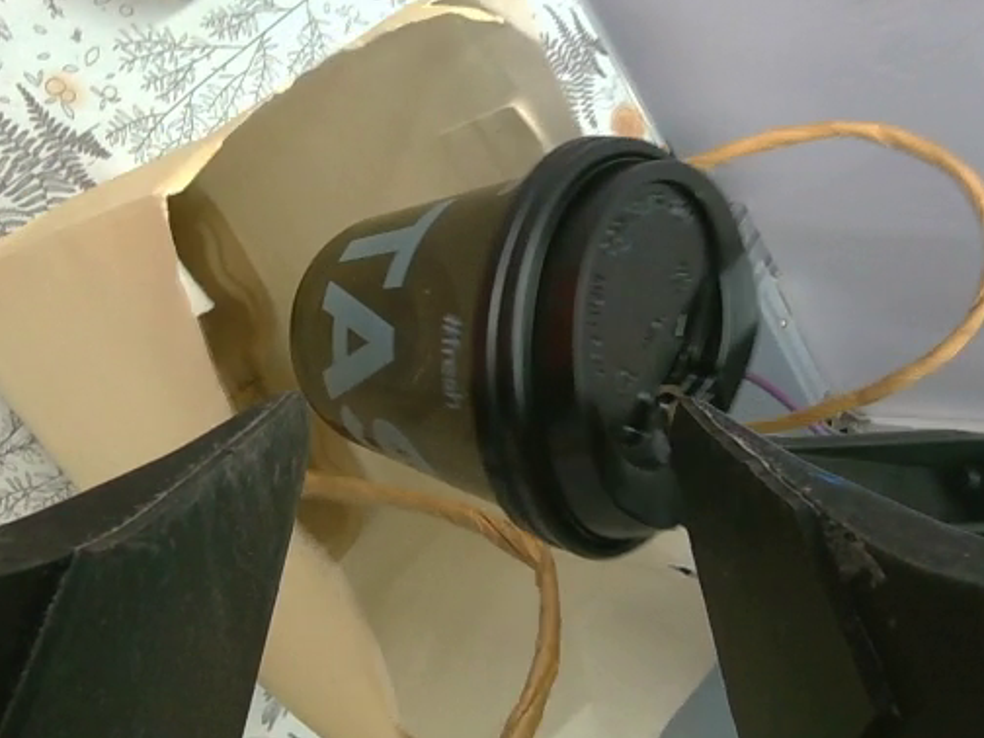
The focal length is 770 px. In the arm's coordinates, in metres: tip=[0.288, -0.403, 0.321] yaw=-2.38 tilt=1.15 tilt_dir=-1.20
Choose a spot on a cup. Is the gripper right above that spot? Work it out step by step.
Cup: at (399, 344)
Where the gripper would land: (472, 411)
Error right in the picture ≈ -0.005 m
Error up in the picture ≈ 0.014 m
Picture right, in the arm's axes = (cos(yaw), sin(yaw)) = (cos(-2.38), sin(-2.38)) = (-0.724, -0.690)
Picture up, in the arm's axes = (-sin(yaw), cos(yaw)) = (0.690, -0.724)
Move = error right · picture right + error up · picture up = -0.005 · (-0.724, -0.690) + 0.014 · (0.690, -0.724) = (0.013, -0.007) m
Goal = tip + move = (0.288, -0.403) + (0.013, -0.007) = (0.301, -0.410) m
Distance to move = √(0.013² + (-0.007)²) = 0.015 m
Lined up (within 0.02 m)? 0.015 < 0.02, so yes
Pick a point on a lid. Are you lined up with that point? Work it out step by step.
Lid: at (639, 344)
Where the gripper would land: (472, 411)
Error right in the picture ≈ 0.027 m
Error up in the picture ≈ 0.013 m
Picture right, in the arm's axes = (cos(yaw), sin(yaw)) = (cos(-2.38), sin(-2.38)) = (-0.724, -0.690)
Picture up, in the arm's axes = (-sin(yaw), cos(yaw)) = (0.690, -0.724)
Move = error right · picture right + error up · picture up = 0.027 · (-0.724, -0.690) + 0.013 · (0.690, -0.724) = (-0.011, -0.028) m
Goal = tip + move = (0.288, -0.403) + (-0.011, -0.028) = (0.277, -0.431) m
Distance to move = √((-0.011)² + (-0.028)²) = 0.030 m
Lined up (within 0.02 m)? 0.030 ≥ 0.02, so no
